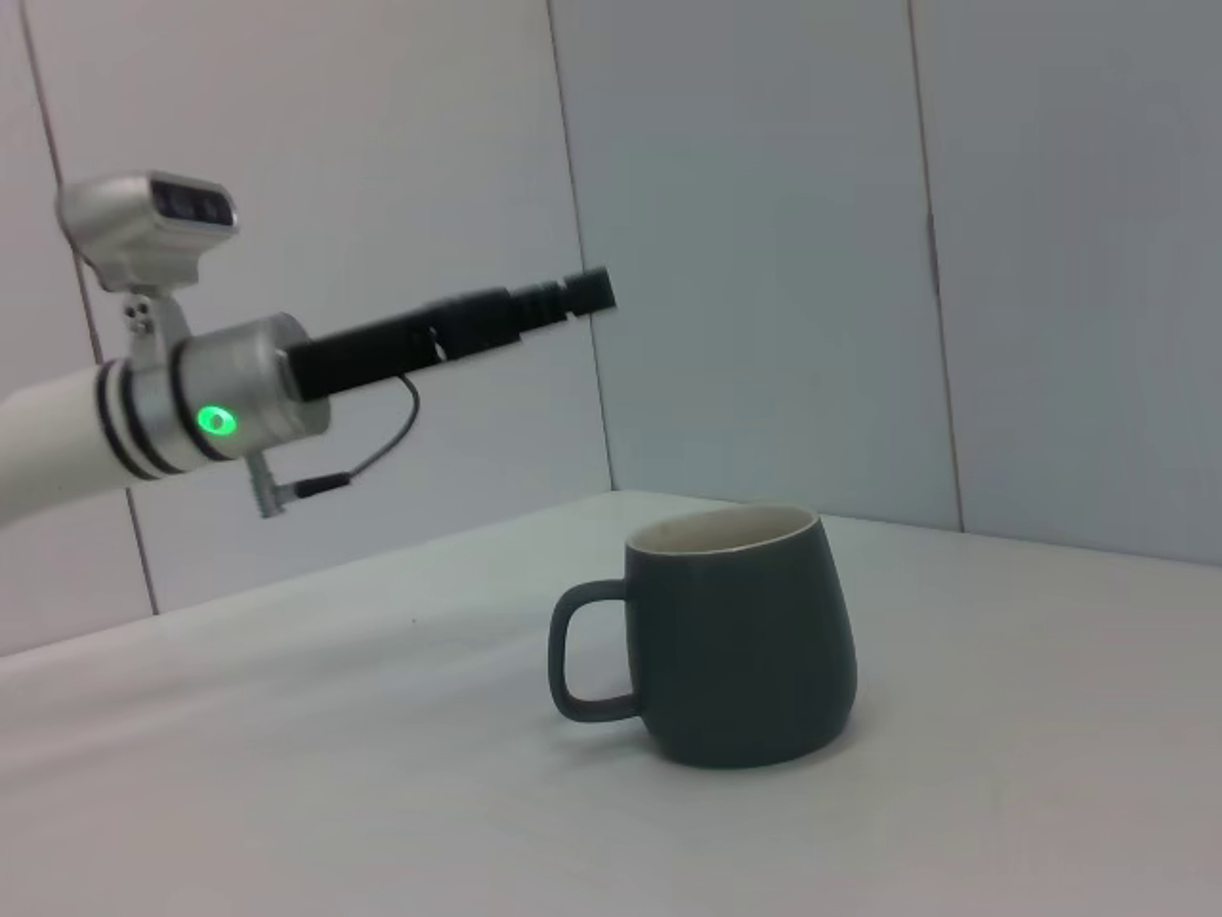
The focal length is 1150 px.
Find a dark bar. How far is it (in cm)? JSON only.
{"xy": [478, 325], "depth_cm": 52.7}
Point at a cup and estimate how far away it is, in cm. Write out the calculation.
Pixel: (736, 642)
Edge pixels: (548, 669), (848, 619)
Apparent size = sqrt((848 - 548)**2 + (669 - 619)**2) = 304 px
Physical size ~ 13.1 cm
Depth = focal length * physical size / apparent size = 1150 * 13.1 / 304 = 49.6 cm
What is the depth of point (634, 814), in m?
0.44
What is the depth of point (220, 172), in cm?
84.4
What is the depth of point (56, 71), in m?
0.78
